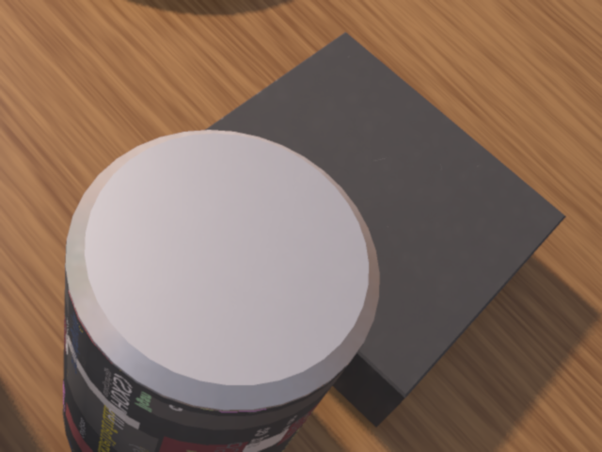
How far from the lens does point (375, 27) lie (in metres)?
0.405

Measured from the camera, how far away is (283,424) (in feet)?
0.661

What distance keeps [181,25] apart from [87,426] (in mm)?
206

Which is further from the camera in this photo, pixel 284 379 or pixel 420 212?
pixel 420 212

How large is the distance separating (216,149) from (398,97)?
14.8cm

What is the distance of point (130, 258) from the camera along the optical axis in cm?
18.9

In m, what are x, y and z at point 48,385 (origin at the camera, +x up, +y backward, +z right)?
(-0.053, -0.281, -0.083)

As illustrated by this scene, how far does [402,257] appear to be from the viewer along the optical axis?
30.2 centimetres

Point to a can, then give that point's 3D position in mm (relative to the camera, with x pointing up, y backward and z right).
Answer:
(210, 297), at (-16, -188, -20)

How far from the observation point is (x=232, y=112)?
317 mm

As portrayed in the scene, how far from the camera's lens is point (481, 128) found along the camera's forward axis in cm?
38.8

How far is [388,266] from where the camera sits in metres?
0.298

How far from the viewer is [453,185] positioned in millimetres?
325

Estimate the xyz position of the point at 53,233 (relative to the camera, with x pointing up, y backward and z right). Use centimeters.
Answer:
(-0.3, -31.0, -9.0)

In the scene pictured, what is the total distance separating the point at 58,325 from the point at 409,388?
0.121m

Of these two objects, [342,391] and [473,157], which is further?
[473,157]

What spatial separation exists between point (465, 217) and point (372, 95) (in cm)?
6.2

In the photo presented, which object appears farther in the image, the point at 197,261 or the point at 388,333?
the point at 388,333
